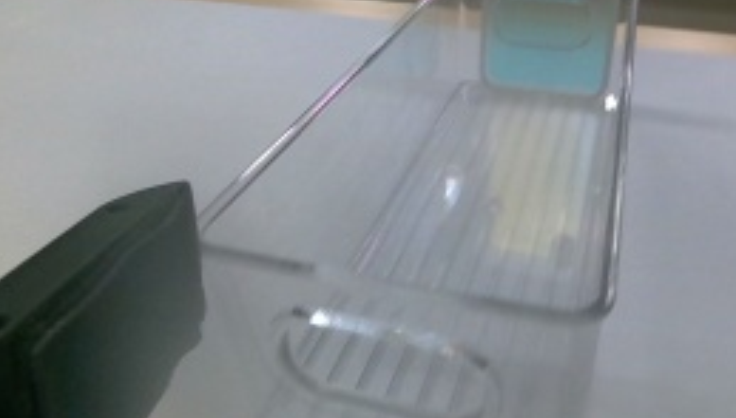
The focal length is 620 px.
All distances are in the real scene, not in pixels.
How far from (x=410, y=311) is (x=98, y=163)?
0.247 meters

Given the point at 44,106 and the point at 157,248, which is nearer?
the point at 157,248

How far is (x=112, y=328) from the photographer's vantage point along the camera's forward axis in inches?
2.90

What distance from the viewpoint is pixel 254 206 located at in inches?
7.04

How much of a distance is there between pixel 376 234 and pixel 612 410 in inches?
4.55

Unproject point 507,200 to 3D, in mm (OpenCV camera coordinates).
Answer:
(63, -4, 275)

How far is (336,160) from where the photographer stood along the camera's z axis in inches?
8.78

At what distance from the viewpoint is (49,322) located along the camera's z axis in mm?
65

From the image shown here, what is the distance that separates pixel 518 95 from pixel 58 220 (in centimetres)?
24.3

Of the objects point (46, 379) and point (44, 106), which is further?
point (44, 106)

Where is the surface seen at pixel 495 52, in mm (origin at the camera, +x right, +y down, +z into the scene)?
(75, -91, 350)

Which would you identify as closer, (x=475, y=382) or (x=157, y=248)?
(x=157, y=248)

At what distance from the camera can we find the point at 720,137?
11.90 inches

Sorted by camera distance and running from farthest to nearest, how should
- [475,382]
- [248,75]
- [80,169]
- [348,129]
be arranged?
[248,75] > [80,169] > [348,129] > [475,382]

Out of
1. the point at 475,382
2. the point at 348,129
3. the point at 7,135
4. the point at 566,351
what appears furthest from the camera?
the point at 7,135

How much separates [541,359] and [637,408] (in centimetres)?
7.6

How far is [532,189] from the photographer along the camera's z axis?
279 millimetres

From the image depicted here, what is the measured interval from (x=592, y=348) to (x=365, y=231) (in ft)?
0.468

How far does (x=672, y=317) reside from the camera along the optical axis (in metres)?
0.213

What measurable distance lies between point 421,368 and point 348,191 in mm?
80

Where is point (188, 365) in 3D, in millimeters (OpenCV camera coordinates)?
(-59, 52, 220)

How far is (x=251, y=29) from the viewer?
18.63 inches

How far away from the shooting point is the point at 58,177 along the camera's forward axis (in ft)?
1.059
